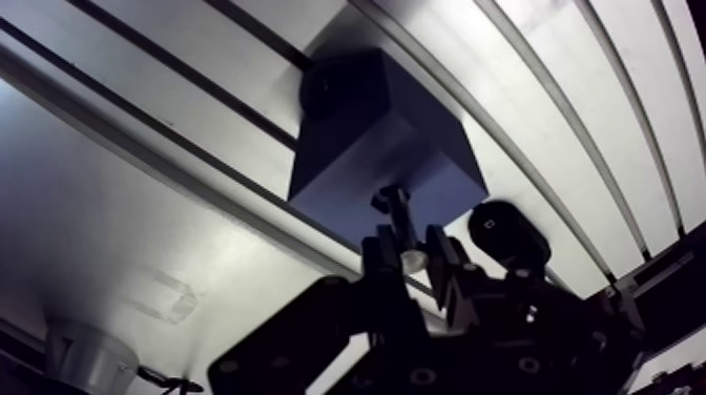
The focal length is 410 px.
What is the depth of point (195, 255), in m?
0.330
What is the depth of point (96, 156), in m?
0.254
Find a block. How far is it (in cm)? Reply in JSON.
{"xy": [378, 137], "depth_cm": 17.5}
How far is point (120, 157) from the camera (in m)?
0.255
